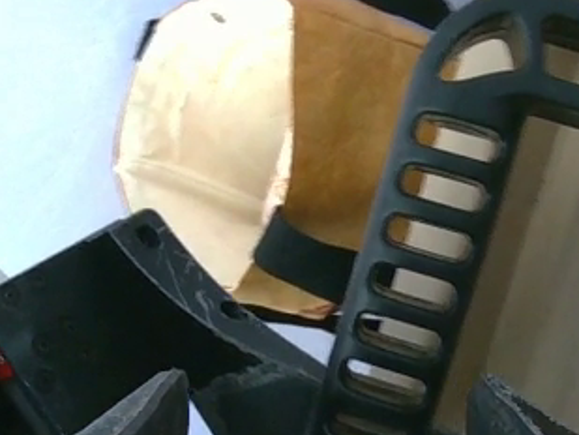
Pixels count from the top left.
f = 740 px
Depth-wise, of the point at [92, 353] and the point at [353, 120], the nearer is the point at [92, 353].
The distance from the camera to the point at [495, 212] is 0.143 m.
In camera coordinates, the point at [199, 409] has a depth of 0.211 m.
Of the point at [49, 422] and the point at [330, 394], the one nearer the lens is the point at [330, 394].
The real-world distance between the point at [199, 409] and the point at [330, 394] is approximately 0.074 m.
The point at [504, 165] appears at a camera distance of 0.143 m.
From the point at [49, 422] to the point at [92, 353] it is 0.023 m.
